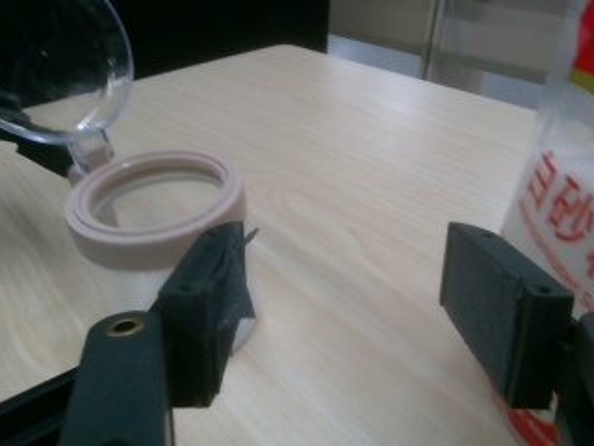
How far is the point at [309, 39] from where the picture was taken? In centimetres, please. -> Approximately 141 cm.
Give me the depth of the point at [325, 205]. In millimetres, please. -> About 335 mm.
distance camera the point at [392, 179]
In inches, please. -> Around 14 in.
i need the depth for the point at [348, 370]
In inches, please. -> It's 8 in away.
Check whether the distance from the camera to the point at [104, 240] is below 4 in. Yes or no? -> No
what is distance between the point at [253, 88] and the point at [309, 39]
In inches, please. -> It comes to 38 in.
